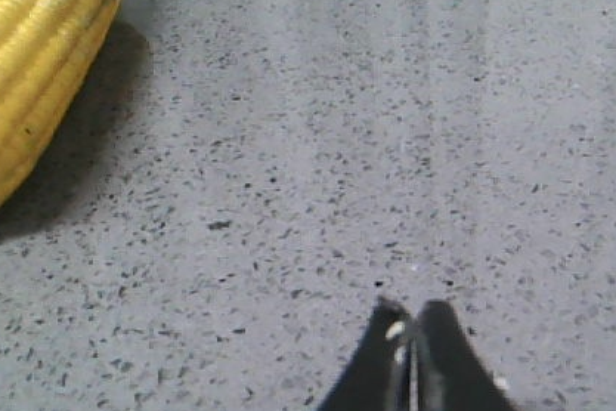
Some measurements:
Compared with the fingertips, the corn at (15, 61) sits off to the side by 108 millimetres to the left.
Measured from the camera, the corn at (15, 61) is 201 millimetres away.
